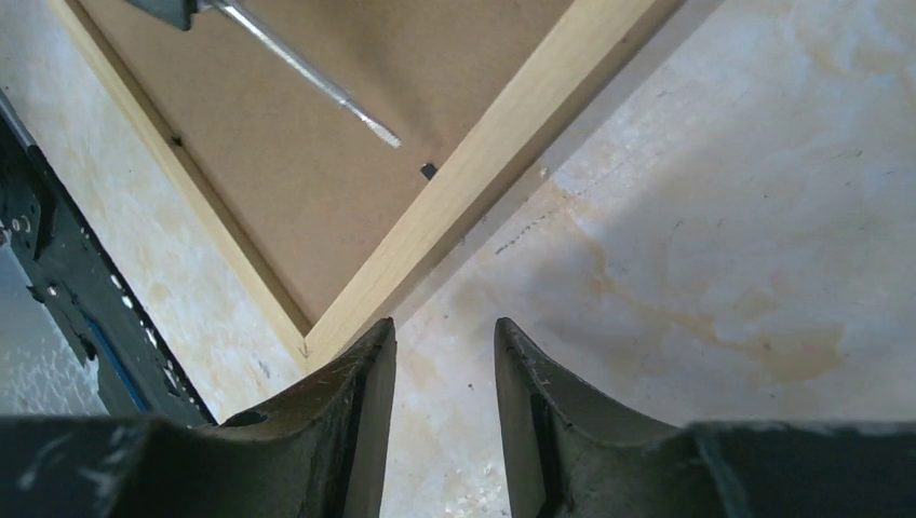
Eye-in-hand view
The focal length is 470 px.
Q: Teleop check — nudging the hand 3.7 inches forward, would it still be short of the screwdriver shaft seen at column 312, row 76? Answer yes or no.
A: No.
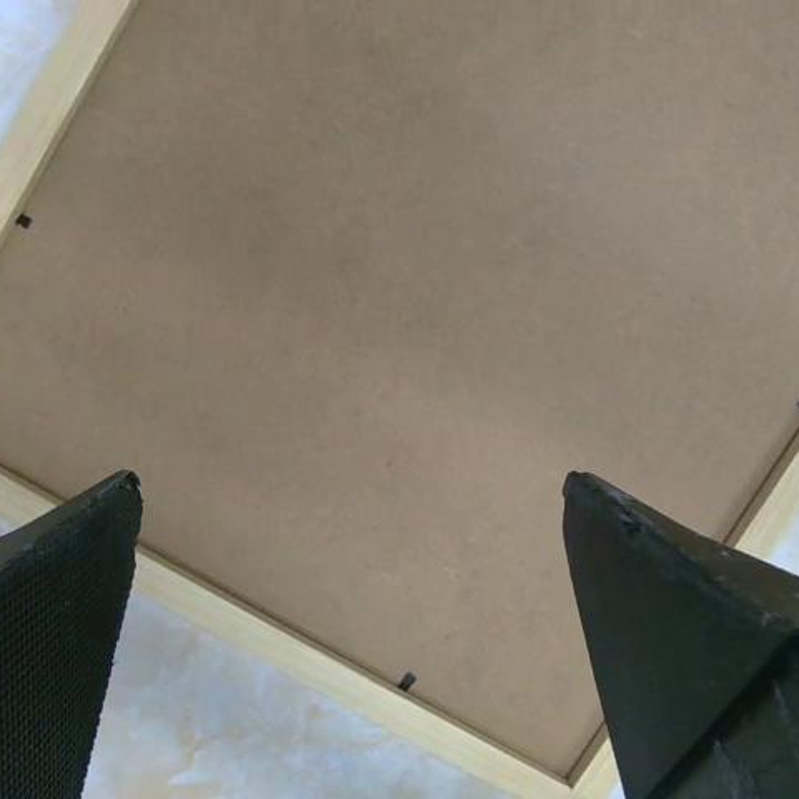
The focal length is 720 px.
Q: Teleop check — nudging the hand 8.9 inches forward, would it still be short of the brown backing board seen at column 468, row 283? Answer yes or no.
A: No.
